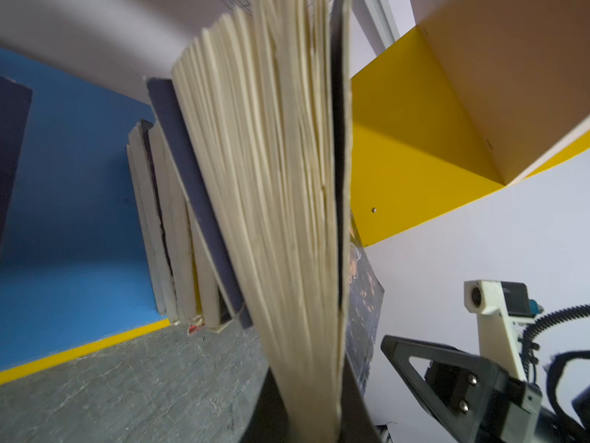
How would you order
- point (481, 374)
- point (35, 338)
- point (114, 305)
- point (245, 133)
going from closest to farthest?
point (245, 133)
point (35, 338)
point (114, 305)
point (481, 374)

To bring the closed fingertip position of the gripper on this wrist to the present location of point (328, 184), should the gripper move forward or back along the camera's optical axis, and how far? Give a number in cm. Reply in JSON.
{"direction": "back", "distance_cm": 3.3}

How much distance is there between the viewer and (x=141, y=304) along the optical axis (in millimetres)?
188

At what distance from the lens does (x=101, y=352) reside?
273 millimetres

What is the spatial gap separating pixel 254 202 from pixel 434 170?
0.872ft

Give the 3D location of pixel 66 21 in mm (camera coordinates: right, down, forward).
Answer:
(-288, -236, 320)

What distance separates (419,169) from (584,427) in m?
0.25

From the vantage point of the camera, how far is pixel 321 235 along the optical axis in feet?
0.20

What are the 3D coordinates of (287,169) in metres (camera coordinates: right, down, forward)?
(-0.002, -0.012, 0.062)

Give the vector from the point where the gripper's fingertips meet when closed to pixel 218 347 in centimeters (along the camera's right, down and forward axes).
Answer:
(-11.4, 12.3, 27.8)

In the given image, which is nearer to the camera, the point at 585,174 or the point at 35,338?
the point at 35,338

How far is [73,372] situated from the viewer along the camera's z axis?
9.88 inches

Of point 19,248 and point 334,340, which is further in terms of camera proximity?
point 19,248

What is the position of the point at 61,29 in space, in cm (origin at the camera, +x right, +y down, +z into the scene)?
(-29.9, -23.0, 32.6)

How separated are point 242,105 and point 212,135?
10 mm

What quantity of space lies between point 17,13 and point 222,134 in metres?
0.44

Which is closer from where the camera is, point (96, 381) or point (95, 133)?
point (95, 133)

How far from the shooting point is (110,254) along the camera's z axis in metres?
0.18

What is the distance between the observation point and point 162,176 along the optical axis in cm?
18.2

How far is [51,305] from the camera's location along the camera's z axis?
151 millimetres

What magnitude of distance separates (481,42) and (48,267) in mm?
290

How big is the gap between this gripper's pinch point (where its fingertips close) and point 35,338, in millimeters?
152

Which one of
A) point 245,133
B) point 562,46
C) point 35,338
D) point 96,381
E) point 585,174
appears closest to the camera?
point 245,133

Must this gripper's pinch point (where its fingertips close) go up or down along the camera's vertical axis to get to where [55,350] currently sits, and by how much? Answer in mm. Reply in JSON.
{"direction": "down", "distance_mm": 19}

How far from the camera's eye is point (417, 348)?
0.22 metres

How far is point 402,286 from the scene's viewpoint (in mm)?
635

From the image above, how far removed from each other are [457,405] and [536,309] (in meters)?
0.12
